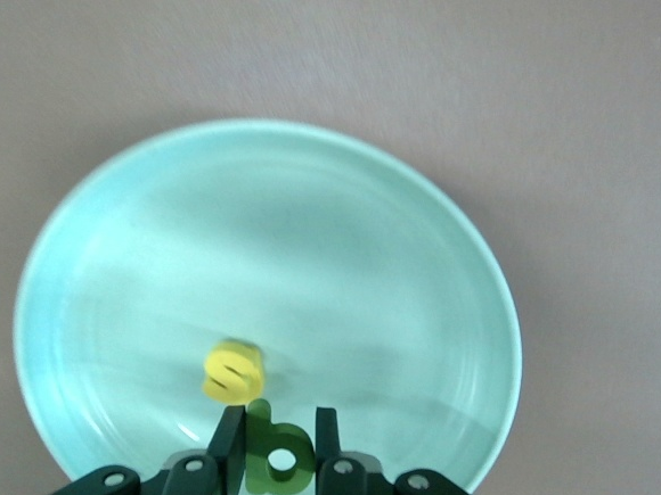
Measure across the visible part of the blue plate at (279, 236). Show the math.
Real span ≈ 18.3 cm
Opposite edges: (18, 294), (514, 309)
Span in the image = √((514 − 18)² + (309 − 294)²) = 496 px
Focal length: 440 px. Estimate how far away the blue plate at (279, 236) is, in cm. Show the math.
Distance = focal length × real span / span in the image = 440 × 18.3 / 496 = 16.2 cm
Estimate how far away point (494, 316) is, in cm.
16.6
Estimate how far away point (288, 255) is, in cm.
18.1
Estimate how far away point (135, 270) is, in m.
0.18
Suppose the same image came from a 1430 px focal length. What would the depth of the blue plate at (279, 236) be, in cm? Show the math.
Distance = focal length × real span / span in the image = 1430 × 18.3 / 496 = 52.8 cm
